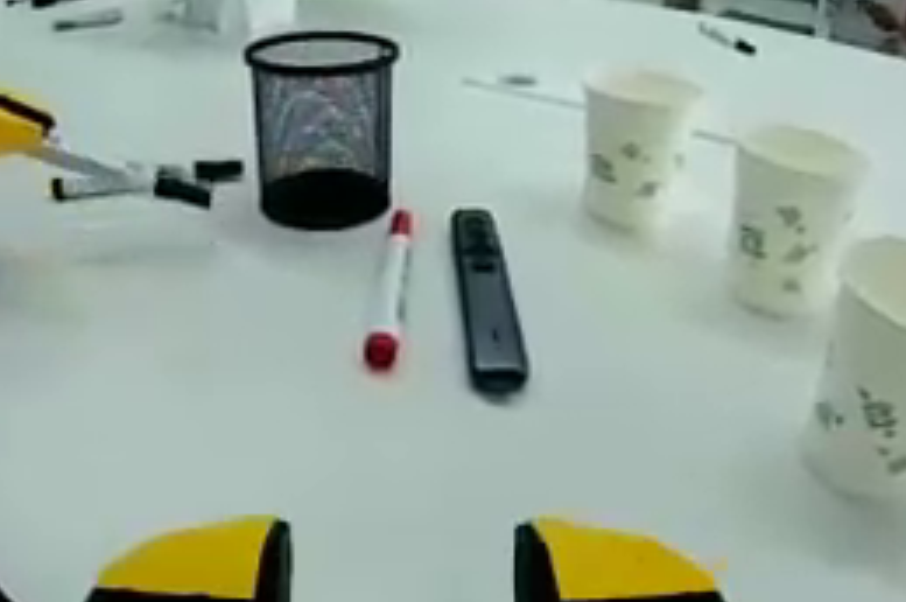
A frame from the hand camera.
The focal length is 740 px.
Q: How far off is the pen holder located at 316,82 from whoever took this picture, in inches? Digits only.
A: 15.3
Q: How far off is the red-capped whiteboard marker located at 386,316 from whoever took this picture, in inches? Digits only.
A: 13.0
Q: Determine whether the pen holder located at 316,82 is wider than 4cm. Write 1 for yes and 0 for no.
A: 1
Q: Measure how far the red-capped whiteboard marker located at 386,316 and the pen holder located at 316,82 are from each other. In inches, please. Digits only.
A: 5.3
